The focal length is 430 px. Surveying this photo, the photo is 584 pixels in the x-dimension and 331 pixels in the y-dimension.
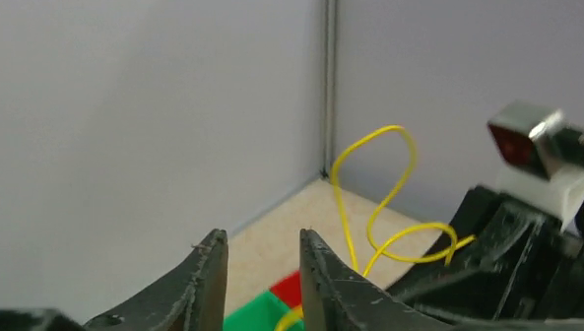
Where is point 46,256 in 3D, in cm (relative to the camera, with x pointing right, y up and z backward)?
(-40.0, -14.8, -65.9)

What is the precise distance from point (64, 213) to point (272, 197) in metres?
0.516

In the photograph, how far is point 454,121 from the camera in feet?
2.992

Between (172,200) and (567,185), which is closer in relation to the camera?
(567,185)

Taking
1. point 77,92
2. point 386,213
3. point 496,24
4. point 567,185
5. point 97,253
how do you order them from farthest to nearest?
point 386,213 > point 496,24 > point 97,253 > point 77,92 > point 567,185

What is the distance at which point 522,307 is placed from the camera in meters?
0.260

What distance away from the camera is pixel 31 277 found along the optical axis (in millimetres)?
647

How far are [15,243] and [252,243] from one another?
46.5cm

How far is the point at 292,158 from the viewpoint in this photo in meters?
1.079

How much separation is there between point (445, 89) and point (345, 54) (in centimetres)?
25.1

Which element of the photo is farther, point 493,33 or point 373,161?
point 373,161

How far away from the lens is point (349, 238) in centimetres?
91.2

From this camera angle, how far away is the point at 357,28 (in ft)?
3.202

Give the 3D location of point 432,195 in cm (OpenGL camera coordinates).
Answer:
(32.9, -7.1, -102.1)

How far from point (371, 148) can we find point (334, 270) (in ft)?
3.297

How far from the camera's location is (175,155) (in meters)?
0.794

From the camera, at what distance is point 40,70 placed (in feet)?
1.861

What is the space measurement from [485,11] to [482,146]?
261 mm

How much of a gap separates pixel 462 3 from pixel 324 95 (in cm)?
38.2

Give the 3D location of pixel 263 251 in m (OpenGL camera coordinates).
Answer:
(-0.062, -0.186, -0.910)

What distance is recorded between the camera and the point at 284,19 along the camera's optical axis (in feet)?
2.950

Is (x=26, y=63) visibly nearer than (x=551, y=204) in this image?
No

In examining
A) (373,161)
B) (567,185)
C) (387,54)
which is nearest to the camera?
(567,185)
